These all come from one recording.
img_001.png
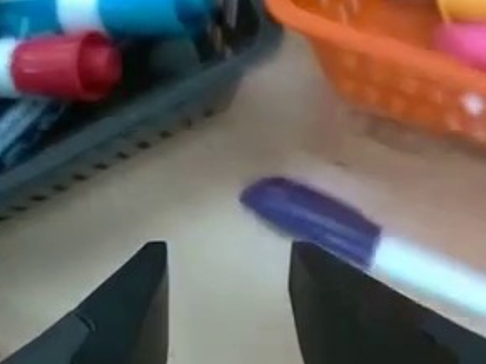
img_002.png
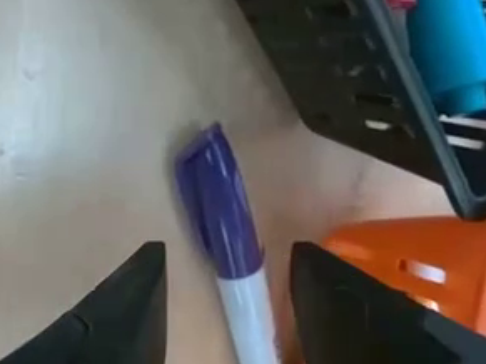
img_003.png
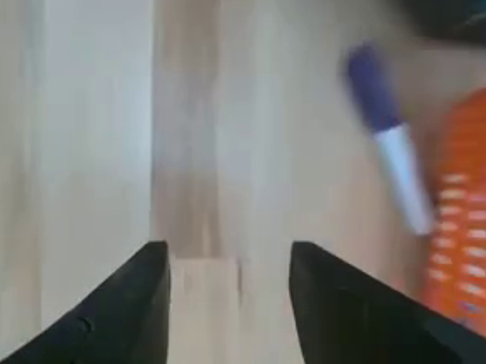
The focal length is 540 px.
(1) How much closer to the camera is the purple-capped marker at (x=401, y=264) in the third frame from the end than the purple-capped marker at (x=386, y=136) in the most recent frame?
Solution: 0.089 m
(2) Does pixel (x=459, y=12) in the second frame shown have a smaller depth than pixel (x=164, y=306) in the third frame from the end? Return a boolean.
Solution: False
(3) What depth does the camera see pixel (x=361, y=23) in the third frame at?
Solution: Approx. 0.235 m
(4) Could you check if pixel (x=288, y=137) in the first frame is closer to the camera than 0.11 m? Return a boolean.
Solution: False
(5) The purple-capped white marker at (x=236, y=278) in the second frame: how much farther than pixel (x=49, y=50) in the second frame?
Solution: Approx. 0.023 m
